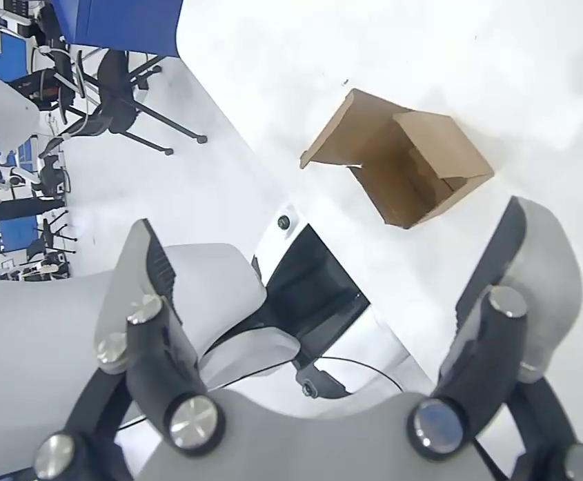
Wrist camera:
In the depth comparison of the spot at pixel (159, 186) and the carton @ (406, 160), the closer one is the carton @ (406, 160).
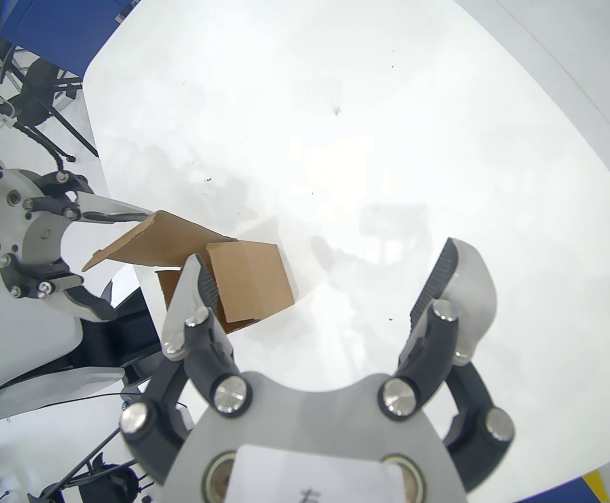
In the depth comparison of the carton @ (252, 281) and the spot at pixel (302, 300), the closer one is the carton @ (252, 281).
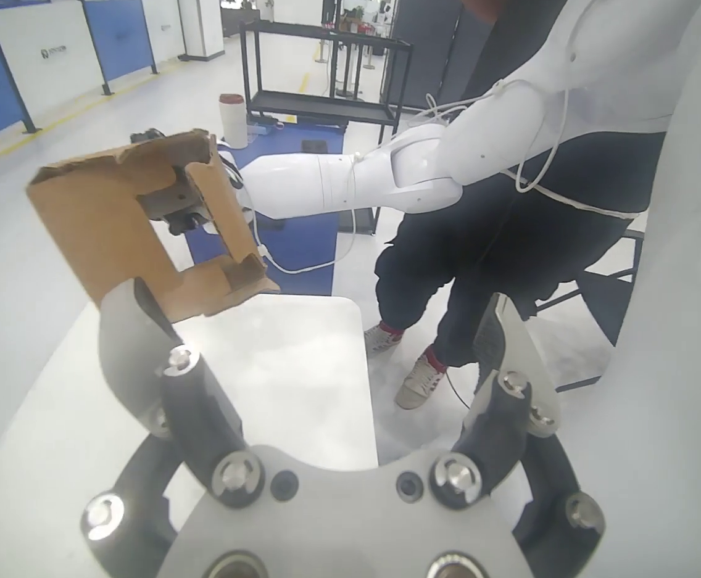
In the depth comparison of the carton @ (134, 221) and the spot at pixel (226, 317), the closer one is the carton @ (134, 221).
